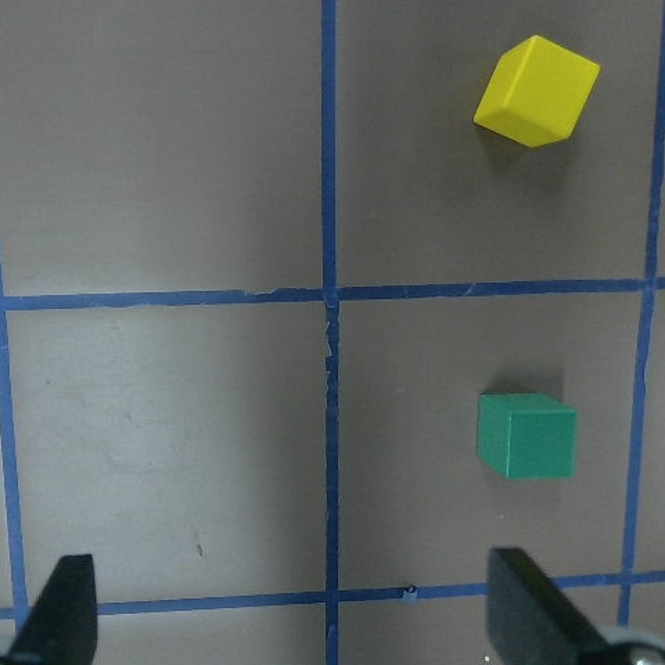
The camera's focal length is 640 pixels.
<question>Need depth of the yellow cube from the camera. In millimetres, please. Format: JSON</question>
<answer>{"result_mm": 410}</answer>
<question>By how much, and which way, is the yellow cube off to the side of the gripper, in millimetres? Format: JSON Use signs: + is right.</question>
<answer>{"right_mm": 179}</answer>
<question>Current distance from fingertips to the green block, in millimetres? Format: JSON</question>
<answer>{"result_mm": 339}</answer>
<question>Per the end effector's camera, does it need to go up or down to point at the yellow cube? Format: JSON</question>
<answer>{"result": "up"}</answer>
